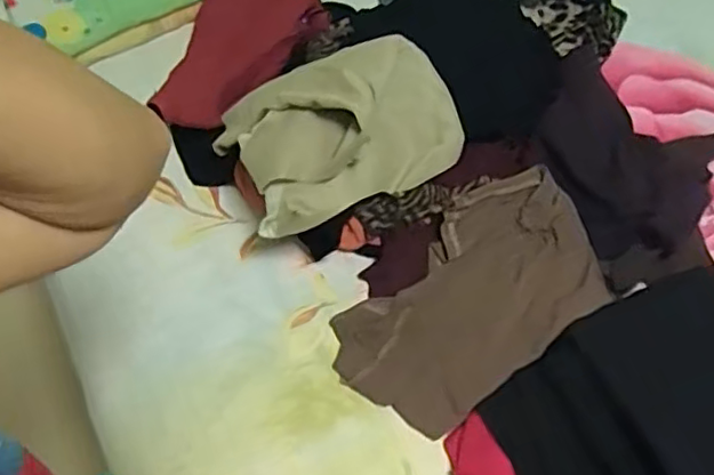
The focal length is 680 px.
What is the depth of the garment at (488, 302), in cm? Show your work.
Opposite edges: (343, 384), (571, 200)
Real size ≈ 33.3 cm
Size in pixels = sqrt((571 - 343)^2 + (384 - 200)^2) = 293 px
Distance = focal length * real size / size in pixels = 680 * 33.3 / 293 = 77.3 cm
